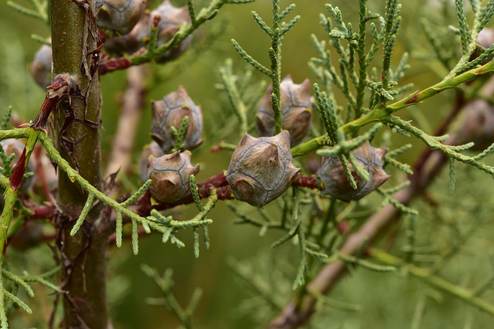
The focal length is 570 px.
How wide does the hand have to open to take the immature cone at pixel (261, 168)? No need to be exact.
=> 22 mm
Give me the depth of the immature cone at pixel (261, 168). No need to be exact.
=> 149 mm
